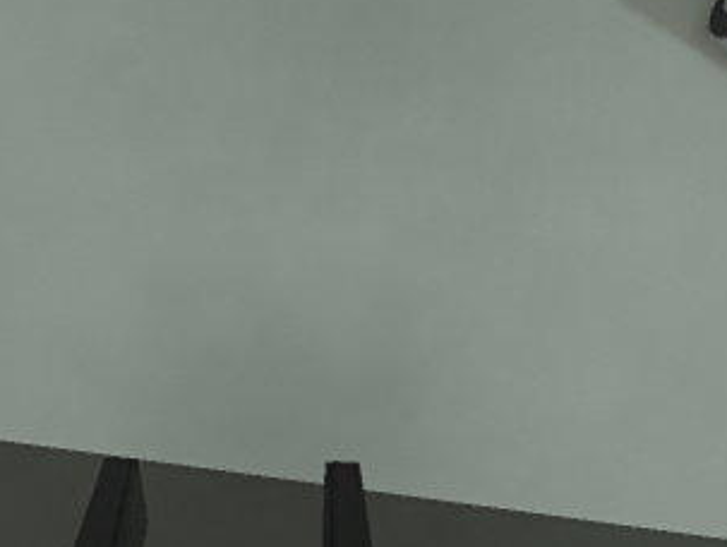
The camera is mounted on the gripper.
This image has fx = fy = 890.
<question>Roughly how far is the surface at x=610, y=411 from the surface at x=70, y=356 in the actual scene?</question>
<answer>A straight line from the surface at x=610, y=411 to the surface at x=70, y=356 would be 12.6 centimetres long.</answer>
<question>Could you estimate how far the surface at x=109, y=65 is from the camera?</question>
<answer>From the viewpoint of this photo, the surface at x=109, y=65 is 15.6 centimetres away.</answer>
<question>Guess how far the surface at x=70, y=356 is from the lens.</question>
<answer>The surface at x=70, y=356 has a depth from the camera of 19.9 centimetres.</answer>
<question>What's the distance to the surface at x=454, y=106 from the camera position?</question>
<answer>The camera sees the surface at x=454, y=106 at a depth of 16.4 centimetres.</answer>
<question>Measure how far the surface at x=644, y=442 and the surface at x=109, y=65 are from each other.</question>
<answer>The surface at x=644, y=442 and the surface at x=109, y=65 are 15.2 centimetres apart.</answer>
